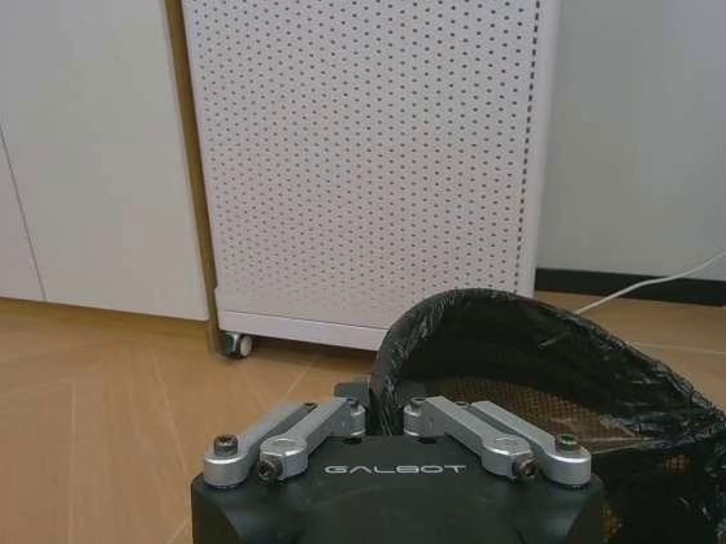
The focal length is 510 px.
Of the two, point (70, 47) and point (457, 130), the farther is point (70, 47).
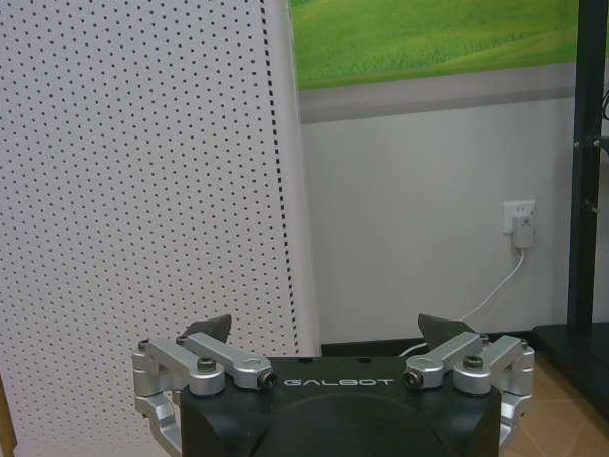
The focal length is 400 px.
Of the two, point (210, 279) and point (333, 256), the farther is point (333, 256).
